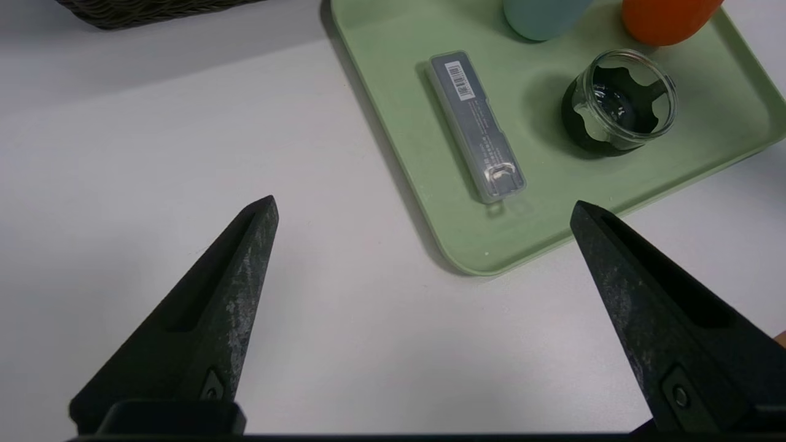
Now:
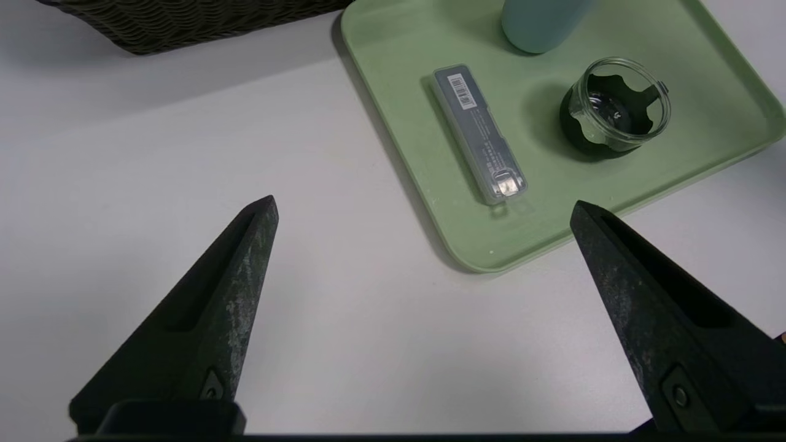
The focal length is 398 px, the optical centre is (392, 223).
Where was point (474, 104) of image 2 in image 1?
[472, 95]
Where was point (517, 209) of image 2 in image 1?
[515, 208]
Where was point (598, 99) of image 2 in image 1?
[602, 93]
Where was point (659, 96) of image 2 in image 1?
[666, 91]
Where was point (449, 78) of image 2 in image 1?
[447, 66]
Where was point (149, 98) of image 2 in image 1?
[119, 79]
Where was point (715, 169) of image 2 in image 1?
[717, 169]
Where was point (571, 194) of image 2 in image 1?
[571, 193]
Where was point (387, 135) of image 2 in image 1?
[379, 126]
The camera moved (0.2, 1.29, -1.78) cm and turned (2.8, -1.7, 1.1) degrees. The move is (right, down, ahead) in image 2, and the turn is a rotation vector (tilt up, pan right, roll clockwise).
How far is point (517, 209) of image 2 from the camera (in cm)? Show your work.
In image 1: (515, 208)
Lens distortion: small
Corrected for the turn = (515, 208) rotated by (-2.8, 1.7, -1.1) degrees = (528, 225)
Disparity in y = 225 - 209 = 16 px
Pixels from centre = 225 - 223 = 2 px
Depth = (focal length · move down - pixels from centre · move ahead) / disparity = (398 · 1.29 - 2 · (-1.78)) / 16 = (513.42 - (-3.56)) / 16 = 516.98 / 16 = 32.3 cm
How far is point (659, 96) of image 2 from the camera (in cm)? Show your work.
In image 1: (666, 91)
Lens distortion: small
Corrected for the turn = (666, 91) rotated by (-2.8, 1.7, -1.1) degrees = (677, 104)
Disparity in x = 677 - 659 = 18 px
Pixels from centre = 677 - 392 = 285 px
Depth = (focal length · move right - pixels from centre · move ahead) / disparity = (398 · 0.2 - 285 · (-1.78)) / 18 = (79.6 - (-507.3)) / 18 = 586.9 / 18 = 32.6 cm
